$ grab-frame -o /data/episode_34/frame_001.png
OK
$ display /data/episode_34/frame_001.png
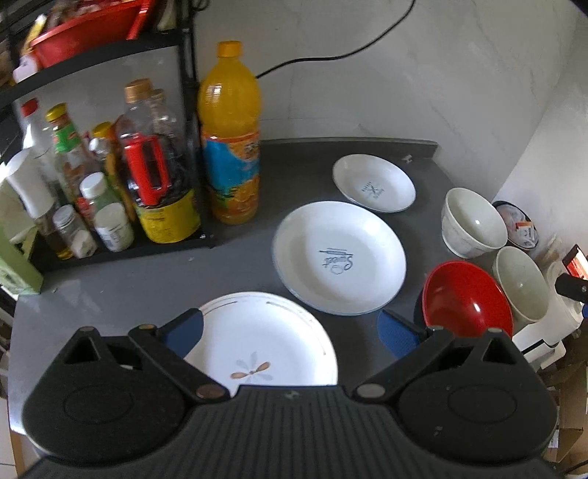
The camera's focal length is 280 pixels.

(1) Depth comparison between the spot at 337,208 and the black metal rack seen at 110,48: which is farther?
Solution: the spot at 337,208
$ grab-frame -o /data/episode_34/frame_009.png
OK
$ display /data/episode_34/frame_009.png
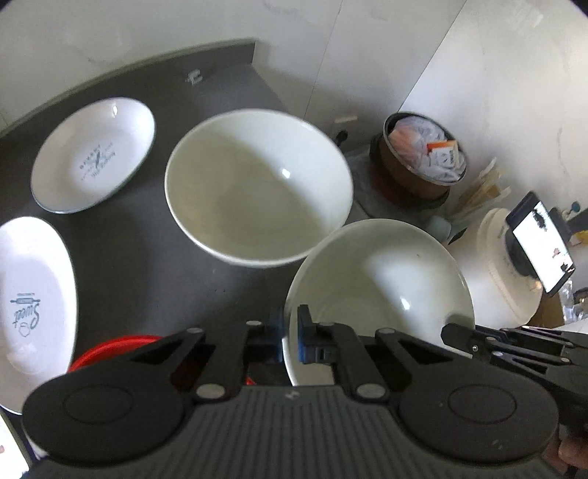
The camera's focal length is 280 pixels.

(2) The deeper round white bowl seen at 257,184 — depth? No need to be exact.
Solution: 286 mm
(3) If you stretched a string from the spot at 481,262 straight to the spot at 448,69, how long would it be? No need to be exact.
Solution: 563 mm
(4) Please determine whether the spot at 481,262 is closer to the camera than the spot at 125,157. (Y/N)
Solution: N
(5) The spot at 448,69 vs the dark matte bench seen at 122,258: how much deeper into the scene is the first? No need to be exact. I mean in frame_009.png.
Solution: 306 mm
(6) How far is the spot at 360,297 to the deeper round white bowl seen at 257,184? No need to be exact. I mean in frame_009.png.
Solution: 160 mm
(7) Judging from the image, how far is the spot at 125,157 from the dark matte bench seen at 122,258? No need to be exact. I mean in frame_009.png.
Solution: 123 mm
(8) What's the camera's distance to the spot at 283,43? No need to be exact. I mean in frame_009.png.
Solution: 381 mm
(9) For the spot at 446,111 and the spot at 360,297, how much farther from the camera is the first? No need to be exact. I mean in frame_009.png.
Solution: 413 mm
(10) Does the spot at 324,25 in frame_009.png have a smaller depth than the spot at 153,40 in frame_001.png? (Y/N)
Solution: N
